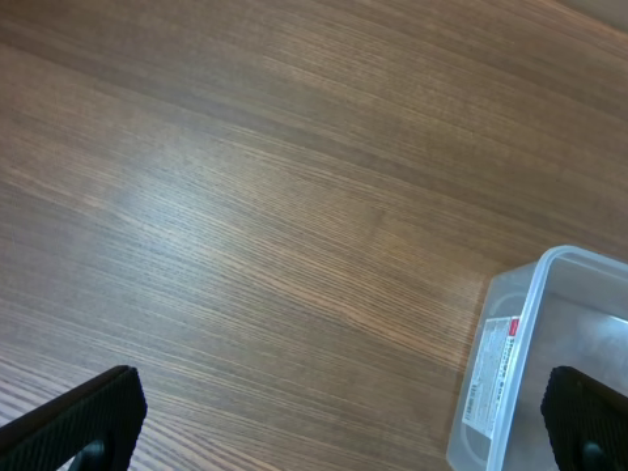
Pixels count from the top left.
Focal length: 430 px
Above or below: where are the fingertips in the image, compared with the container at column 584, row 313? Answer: below
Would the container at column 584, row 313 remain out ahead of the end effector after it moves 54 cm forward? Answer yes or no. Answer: no
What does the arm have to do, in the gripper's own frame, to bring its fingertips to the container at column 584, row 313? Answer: 21.0 cm right, 15.4 cm down and 23.7 cm forward
